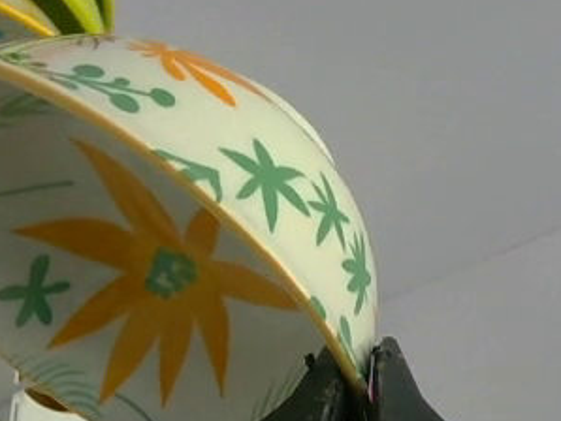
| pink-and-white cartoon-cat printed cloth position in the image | can't see any pink-and-white cartoon-cat printed cloth |
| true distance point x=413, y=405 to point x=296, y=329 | 8 centimeters |
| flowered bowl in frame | yes |
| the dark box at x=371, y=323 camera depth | not in this picture |
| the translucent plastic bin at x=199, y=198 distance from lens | not in this picture |
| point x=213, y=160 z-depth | 12 centimeters |
